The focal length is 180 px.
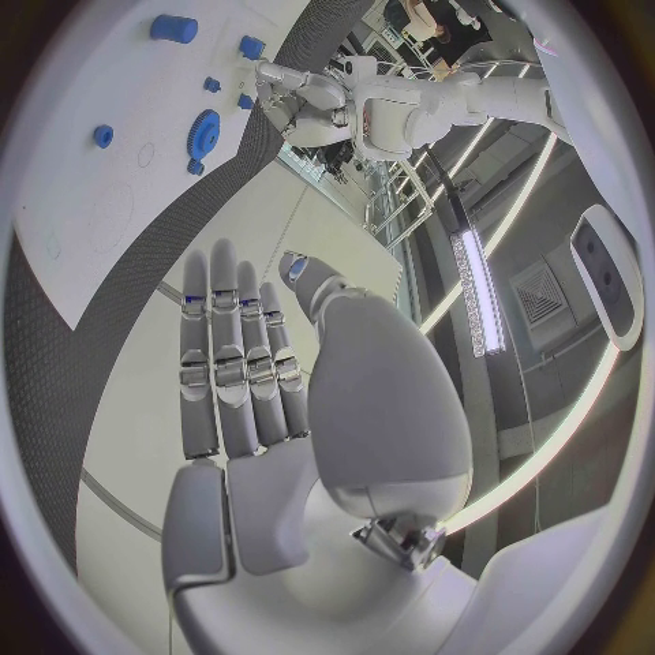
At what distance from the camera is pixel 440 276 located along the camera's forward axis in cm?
233.0

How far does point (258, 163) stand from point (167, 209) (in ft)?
1.314

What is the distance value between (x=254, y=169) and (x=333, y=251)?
37.94 inches

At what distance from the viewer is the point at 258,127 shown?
32.6cm

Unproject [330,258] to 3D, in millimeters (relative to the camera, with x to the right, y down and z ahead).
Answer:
(76, -432, 1410)

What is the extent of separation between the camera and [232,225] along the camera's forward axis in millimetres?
1217

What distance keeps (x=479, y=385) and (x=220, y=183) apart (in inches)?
99.13

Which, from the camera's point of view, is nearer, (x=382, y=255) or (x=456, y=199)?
(x=456, y=199)

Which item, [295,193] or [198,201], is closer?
[198,201]

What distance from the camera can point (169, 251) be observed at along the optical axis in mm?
275

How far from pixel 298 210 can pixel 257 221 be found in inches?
12.48

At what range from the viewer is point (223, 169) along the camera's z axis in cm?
31.3

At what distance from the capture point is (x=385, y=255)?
1.472 metres

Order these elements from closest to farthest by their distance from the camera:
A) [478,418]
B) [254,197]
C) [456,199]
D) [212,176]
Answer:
[212,176] < [456,199] < [254,197] < [478,418]

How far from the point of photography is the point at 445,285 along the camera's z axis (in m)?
2.219

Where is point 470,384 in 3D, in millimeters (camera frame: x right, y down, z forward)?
(1761, 536, 1736)

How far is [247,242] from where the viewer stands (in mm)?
1273

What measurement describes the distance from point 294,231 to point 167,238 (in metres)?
1.179

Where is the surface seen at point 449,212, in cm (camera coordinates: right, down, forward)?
(198.1, -142.8, 223.9)

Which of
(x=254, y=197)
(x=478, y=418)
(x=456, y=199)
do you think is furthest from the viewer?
(x=478, y=418)

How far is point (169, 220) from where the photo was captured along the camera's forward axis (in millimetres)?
231

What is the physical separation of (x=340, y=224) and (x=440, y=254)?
1.930m
